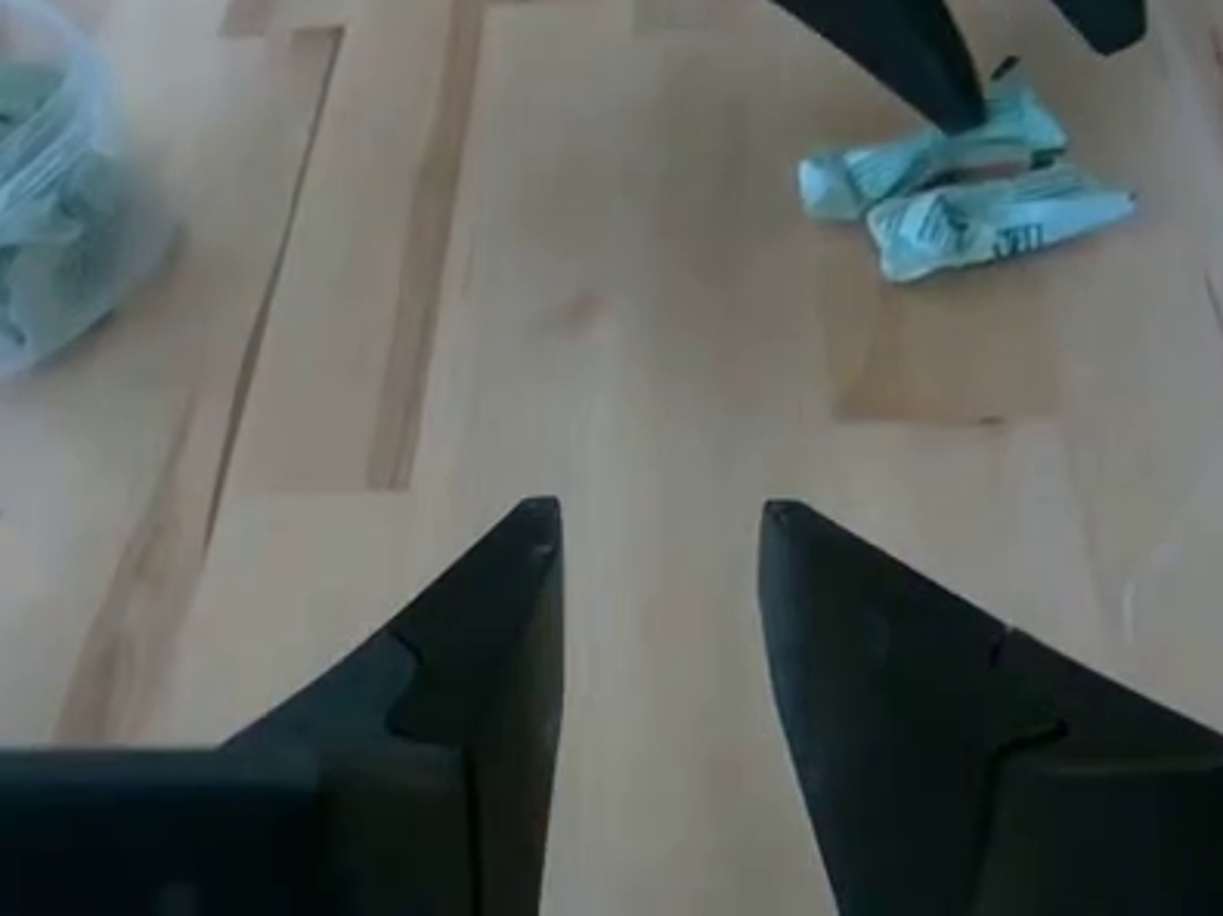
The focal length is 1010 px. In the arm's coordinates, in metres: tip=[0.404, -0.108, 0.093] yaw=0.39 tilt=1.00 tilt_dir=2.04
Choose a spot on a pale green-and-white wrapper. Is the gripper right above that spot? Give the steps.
Pale green-and-white wrapper: pixel (952, 224)
Going straight down, the gripper lands at: (689, 756)
Gap right in the image ~ 0.062 m
Gap up in the image ~ 0.099 m
Image right, in the arm's axes = (cos(yaw), sin(yaw)) = (cos(0.39), sin(0.39)) = (0.925, 0.380)
Image up, in the arm's axes = (-sin(yaw), cos(yaw)) = (-0.380, 0.925)
Move = gap right * image right + gap up * image up = 0.062 * (0.925, 0.380) + 0.099 * (-0.380, 0.925) = (0.020, 0.115) m
Goal = tip + move = (0.404, -0.108) + (0.020, 0.115) = (0.424, 0.007) m
Distance to move = sqrt(0.020**2 + 0.115**2) = 0.117 m
Lined up (within 0.02 m)? 0.117 >= 0.02, so no
